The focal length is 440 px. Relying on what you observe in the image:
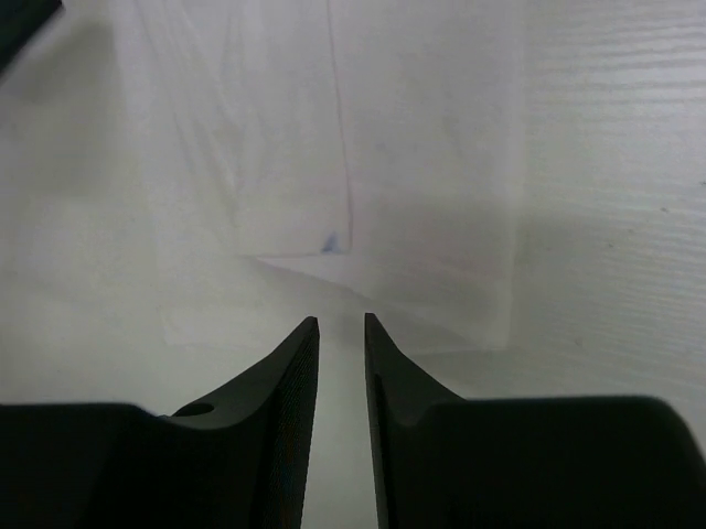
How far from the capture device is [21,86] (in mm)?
253

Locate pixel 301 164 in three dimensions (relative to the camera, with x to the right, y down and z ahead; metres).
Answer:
(-0.022, -0.042, 0.176)

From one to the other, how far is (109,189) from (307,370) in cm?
17.9

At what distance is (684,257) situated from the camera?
12.4 cm

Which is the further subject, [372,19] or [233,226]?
[233,226]

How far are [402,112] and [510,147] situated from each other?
0.040m

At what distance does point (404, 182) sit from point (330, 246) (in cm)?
4.0

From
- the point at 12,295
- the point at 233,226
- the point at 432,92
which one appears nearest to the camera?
the point at 432,92

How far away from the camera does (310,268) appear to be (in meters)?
0.183

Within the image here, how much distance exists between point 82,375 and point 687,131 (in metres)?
0.332

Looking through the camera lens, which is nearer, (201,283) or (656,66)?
(656,66)

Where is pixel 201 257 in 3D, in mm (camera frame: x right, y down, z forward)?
(-75, -5, 211)

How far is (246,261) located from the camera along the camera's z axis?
198 mm

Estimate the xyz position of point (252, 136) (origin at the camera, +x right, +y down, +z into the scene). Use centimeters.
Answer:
(-4.4, -5.6, 18.4)

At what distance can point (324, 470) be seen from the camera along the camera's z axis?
20.0 centimetres

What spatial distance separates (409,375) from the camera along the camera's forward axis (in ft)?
0.304

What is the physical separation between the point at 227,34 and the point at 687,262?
0.187m

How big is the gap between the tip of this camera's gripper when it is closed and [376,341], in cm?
3.3

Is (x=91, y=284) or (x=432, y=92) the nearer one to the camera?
(x=432, y=92)

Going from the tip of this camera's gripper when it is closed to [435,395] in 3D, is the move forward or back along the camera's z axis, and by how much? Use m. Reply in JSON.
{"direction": "back", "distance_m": 0.067}

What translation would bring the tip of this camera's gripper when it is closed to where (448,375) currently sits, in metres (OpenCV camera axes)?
(0.040, 0.021, 0.014)

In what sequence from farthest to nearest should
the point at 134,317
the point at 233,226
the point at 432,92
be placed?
the point at 134,317 > the point at 233,226 > the point at 432,92

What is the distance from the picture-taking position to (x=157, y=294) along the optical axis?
0.231m

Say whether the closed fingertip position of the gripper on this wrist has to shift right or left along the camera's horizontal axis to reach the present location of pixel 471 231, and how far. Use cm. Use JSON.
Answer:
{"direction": "right", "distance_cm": 4.5}

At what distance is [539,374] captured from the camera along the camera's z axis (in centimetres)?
14.8

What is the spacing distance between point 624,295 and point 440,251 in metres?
0.059

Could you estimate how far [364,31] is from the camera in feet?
0.506
